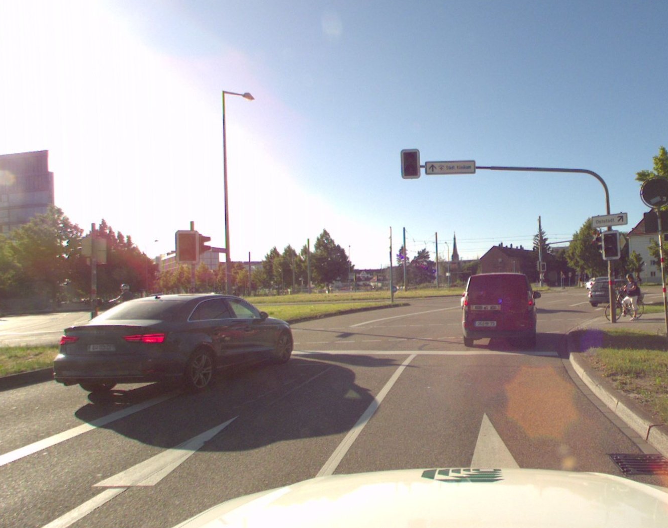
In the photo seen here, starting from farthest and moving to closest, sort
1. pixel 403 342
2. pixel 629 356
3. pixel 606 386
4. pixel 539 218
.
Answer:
pixel 539 218 → pixel 403 342 → pixel 629 356 → pixel 606 386

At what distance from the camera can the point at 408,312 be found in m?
23.9

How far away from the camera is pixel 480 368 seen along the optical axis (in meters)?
8.17

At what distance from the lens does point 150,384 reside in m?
6.80

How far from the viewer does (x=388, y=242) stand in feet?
106

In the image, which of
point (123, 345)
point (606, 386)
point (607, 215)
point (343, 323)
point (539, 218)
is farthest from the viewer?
point (539, 218)

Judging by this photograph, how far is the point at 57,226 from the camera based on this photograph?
236 ft

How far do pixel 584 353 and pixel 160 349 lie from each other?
689 cm

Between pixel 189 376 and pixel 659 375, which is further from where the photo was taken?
pixel 189 376

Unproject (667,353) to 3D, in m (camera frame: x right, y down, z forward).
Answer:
(5.63, 1.49, 7.16)

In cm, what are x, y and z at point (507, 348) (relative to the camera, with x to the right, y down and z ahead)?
(398, 189, 1049)

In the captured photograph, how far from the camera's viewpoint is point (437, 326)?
1664 centimetres

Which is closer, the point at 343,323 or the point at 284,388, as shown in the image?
the point at 284,388

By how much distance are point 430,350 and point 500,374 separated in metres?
3.17

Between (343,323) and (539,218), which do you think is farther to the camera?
(539,218)

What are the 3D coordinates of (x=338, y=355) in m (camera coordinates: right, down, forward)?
(0.18, 1.91, 10.43)

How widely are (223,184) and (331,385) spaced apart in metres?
15.9

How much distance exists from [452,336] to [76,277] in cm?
6843

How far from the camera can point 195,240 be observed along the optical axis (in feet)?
52.2

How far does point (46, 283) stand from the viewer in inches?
2851

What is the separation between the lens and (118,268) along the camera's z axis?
78926 millimetres

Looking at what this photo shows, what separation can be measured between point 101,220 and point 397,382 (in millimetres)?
81343

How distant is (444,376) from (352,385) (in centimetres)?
154
